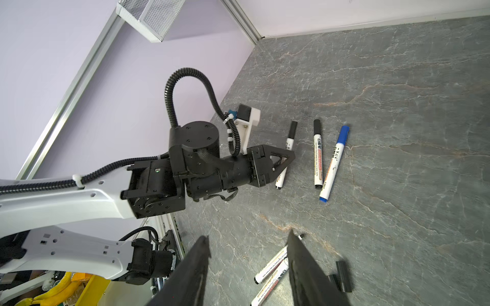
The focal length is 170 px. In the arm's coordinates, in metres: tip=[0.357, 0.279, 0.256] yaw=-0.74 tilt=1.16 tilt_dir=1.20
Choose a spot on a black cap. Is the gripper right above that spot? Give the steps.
Black cap: pixel (317, 128)
Spot straight below the gripper: (352, 255)
Gap right in the picture ~ -0.001 m
Gap up in the picture ~ 0.215 m
Picture right, in the arm's axes = (cos(yaw), sin(yaw)) = (cos(-0.74), sin(-0.74)) = (0.738, -0.674)
Picture up, in the arm's axes = (-sin(yaw), cos(yaw)) = (0.674, 0.738)
Move = gap right * picture right + gap up * picture up = -0.001 * (0.738, -0.674) + 0.215 * (0.674, 0.738) = (0.144, 0.159) m
New position = tip + move = (0.357, 0.279) + (0.144, 0.159) = (0.501, 0.438) m
Distance to move = sqrt(0.144**2 + 0.159**2) = 0.215 m
Lined up (within 0.02 m)? 0.215 >= 0.02, so no
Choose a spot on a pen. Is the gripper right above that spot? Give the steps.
Pen: pixel (344, 131)
Spot straight below the gripper: (352, 255)
Gap right in the picture ~ 0.045 m (as if seen from straight overhead; perspective puts the point's pixel left of the landing spot)
Gap up in the picture ~ 0.186 m
Picture right, in the arm's axes = (cos(yaw), sin(yaw)) = (cos(-0.74), sin(-0.74)) = (0.738, -0.674)
Picture up, in the arm's axes = (-sin(yaw), cos(yaw)) = (0.674, 0.738)
Move = gap right * picture right + gap up * picture up = 0.045 * (0.738, -0.674) + 0.186 * (0.674, 0.738) = (0.159, 0.107) m
New position = tip + move = (0.357, 0.279) + (0.159, 0.107) = (0.516, 0.386) m
Distance to move = sqrt(0.159**2 + 0.107**2) = 0.192 m
Lined up (within 0.02 m)? 0.192 >= 0.02, so no
